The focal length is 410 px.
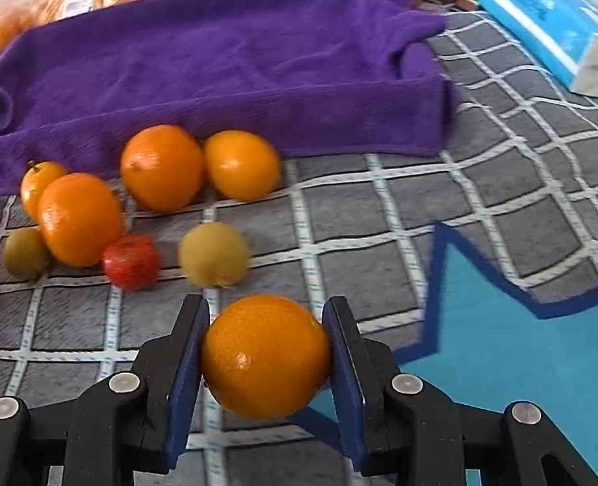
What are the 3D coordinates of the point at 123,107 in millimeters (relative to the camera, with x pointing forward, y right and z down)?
(243, -118, -90)

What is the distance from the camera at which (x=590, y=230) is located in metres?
0.155

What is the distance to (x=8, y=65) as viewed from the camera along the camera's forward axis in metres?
0.262

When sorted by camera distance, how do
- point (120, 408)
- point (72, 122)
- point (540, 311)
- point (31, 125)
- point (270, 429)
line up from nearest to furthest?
point (120, 408)
point (270, 429)
point (540, 311)
point (72, 122)
point (31, 125)

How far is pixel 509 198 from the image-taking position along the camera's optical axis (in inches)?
7.04

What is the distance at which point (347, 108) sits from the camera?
7.54 inches

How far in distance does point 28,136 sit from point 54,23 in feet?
0.695

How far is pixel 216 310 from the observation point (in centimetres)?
15.6

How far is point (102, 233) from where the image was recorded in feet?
0.507

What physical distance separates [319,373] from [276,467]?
4.4 cm

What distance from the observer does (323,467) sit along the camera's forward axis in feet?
0.370

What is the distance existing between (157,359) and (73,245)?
0.094 metres

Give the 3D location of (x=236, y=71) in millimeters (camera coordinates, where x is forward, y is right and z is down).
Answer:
(260, -42, -118)

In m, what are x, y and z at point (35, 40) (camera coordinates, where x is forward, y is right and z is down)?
(0.293, -0.253, -0.192)

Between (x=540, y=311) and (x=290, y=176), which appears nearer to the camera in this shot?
(x=540, y=311)

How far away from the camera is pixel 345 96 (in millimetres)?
189

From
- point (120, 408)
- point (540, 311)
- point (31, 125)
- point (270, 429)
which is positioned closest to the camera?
point (120, 408)

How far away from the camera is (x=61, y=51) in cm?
30.0

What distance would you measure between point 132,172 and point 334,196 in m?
0.095

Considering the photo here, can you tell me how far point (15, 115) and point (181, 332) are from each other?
0.270m

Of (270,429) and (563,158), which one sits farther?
(563,158)

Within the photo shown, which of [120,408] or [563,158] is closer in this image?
[120,408]

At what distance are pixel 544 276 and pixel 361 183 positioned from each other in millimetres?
99
